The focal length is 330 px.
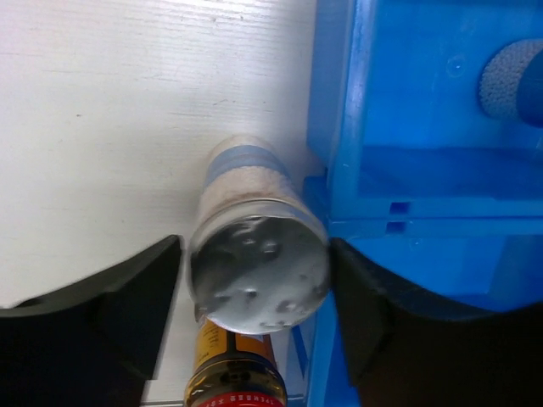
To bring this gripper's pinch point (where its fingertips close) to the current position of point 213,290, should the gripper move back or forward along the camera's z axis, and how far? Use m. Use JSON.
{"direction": "back", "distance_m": 0.020}

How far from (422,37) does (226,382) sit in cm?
27.0

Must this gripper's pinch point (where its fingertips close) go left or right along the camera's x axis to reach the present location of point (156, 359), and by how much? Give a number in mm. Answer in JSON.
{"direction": "left", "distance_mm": 34}

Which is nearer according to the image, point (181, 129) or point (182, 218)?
point (181, 129)

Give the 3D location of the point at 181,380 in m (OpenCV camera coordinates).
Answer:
(-0.089, 0.184, 0.351)

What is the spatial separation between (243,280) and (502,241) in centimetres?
30.8

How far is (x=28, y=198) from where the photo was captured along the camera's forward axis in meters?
0.26

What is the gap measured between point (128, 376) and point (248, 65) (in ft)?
0.68

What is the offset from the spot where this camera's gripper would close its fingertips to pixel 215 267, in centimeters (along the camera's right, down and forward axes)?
(-1.3, 0.6, -2.3)

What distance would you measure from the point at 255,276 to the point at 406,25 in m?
0.22

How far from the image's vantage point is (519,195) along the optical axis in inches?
7.21

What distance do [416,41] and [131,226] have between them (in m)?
0.27

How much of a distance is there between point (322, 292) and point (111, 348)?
8.0cm

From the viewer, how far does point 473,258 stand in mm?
326

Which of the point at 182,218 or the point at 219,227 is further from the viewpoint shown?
the point at 182,218

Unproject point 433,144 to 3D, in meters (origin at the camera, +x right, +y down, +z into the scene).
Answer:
(0.140, -0.052, 0.274)

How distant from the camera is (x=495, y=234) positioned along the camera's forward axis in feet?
0.60

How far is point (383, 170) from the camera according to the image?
0.21m

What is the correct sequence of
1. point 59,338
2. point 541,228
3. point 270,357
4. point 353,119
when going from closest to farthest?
1. point 59,338
2. point 353,119
3. point 541,228
4. point 270,357

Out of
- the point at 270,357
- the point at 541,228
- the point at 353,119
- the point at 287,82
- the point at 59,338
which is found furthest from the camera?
the point at 287,82

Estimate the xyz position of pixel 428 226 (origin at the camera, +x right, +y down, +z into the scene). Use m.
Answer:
(0.087, 0.011, 0.176)

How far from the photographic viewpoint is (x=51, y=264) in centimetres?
28.1

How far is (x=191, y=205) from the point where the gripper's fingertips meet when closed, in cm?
13.8

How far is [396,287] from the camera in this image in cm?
8.7

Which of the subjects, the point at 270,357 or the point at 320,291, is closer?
the point at 320,291

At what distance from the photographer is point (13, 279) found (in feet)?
0.93

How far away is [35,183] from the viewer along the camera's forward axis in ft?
0.83
